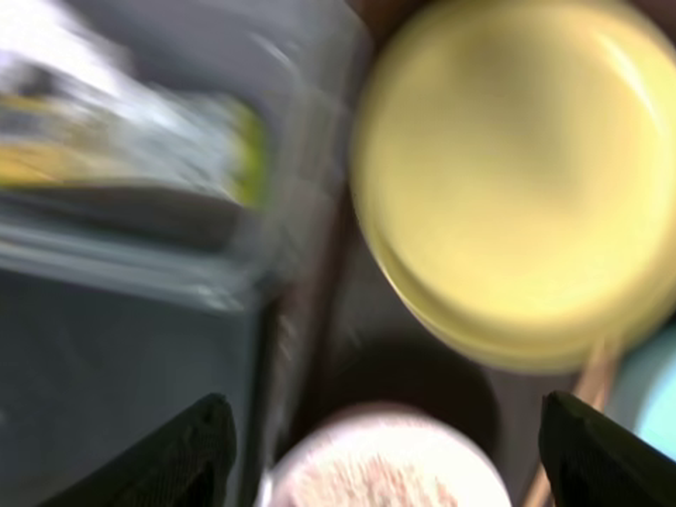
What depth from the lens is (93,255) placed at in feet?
0.78

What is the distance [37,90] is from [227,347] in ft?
0.49

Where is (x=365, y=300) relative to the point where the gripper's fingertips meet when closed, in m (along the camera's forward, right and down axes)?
(0.145, 0.007, -0.009)

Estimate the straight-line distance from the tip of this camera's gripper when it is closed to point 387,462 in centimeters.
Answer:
16.9

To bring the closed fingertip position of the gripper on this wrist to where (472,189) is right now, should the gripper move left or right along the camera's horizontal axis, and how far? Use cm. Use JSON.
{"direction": "right", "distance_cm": 6.2}

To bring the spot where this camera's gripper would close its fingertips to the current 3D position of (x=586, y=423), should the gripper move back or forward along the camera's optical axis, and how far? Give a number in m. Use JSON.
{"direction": "back", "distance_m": 0.026}

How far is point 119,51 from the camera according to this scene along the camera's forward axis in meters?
0.23

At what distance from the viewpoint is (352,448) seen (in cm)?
24.2

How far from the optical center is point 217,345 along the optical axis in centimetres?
24.0

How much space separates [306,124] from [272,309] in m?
0.10

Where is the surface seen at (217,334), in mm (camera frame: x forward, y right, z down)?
(240, -60, 41)

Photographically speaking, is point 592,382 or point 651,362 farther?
point 592,382

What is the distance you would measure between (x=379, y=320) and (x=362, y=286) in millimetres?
20

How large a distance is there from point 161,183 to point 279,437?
0.14m

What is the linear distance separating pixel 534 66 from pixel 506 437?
201 mm

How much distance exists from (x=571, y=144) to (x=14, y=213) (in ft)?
0.93

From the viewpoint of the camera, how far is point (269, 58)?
0.23 meters

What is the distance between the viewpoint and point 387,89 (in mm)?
229

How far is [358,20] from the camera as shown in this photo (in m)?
0.23

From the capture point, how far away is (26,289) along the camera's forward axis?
0.24 metres

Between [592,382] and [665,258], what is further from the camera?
[592,382]

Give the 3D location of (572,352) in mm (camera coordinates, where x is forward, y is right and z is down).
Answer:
(242, 130, 55)

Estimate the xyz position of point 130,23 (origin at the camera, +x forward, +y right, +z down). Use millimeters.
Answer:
(231, -100, -111)

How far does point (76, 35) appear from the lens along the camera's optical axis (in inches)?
8.93
